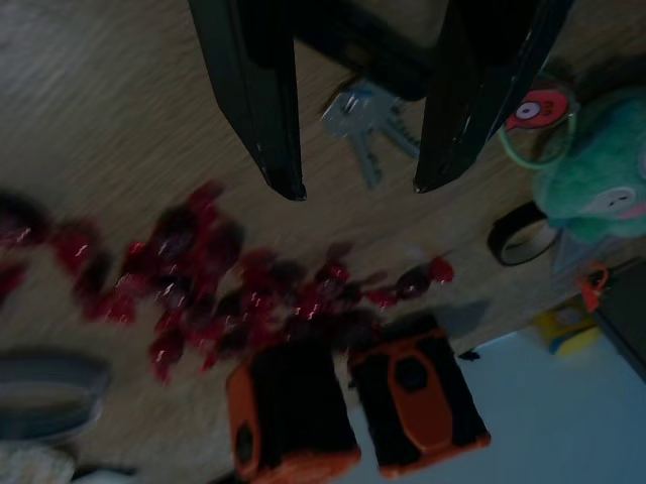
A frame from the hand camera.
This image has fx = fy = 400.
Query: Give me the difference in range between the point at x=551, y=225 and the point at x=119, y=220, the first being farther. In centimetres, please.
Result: 5.0 centimetres.
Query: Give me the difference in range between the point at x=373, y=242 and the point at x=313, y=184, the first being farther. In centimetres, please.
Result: 4.5 centimetres.
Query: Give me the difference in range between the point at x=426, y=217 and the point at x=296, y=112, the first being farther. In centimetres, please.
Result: 14.8 centimetres.
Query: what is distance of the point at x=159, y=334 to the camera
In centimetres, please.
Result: 23.0 centimetres.
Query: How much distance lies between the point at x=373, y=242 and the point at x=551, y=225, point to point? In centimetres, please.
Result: 9.7 centimetres.
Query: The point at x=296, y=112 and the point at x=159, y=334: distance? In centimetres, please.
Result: 19.3 centimetres.
